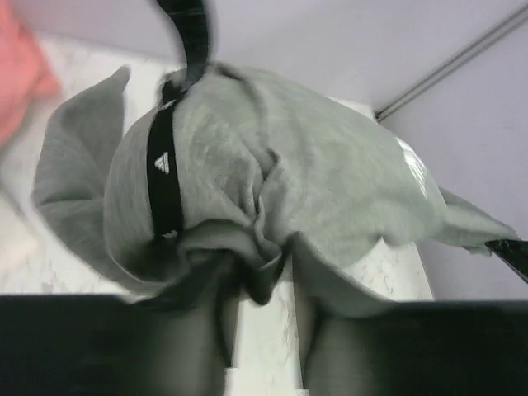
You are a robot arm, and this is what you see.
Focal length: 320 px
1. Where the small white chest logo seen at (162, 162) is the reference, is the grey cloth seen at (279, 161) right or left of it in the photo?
right
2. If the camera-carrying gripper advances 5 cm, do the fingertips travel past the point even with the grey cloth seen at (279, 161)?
yes
